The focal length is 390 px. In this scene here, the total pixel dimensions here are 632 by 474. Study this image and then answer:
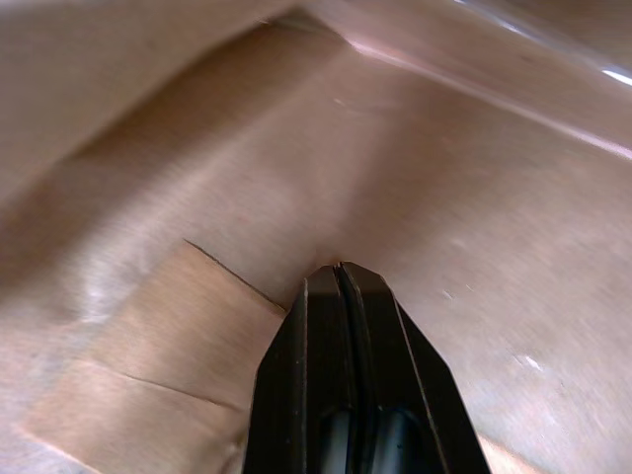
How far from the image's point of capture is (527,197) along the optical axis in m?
0.101

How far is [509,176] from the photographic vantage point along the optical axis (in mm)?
101

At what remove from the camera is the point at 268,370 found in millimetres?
60

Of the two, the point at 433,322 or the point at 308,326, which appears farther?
the point at 433,322

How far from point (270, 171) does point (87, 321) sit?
2.23 inches

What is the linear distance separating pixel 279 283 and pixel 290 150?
0.036 m

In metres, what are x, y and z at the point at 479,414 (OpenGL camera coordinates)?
(0.040, -0.042, -0.091)

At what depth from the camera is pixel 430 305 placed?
97mm

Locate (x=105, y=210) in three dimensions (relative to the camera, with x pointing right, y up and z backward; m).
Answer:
(-0.051, 0.006, -0.096)

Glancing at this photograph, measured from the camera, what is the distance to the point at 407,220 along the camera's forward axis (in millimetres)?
101

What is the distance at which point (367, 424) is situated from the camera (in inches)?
2.37

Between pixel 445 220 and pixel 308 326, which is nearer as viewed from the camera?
pixel 308 326

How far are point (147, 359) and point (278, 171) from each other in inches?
2.17

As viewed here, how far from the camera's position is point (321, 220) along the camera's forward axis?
9.8 centimetres

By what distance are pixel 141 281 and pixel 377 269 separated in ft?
0.187

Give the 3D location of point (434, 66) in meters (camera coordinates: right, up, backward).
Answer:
(0.032, 0.044, -0.102)

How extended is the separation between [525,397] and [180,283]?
0.088 meters

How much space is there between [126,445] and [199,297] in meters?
0.037

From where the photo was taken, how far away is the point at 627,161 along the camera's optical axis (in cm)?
9.5

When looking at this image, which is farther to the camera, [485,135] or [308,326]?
[485,135]

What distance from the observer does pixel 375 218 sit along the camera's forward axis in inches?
3.96
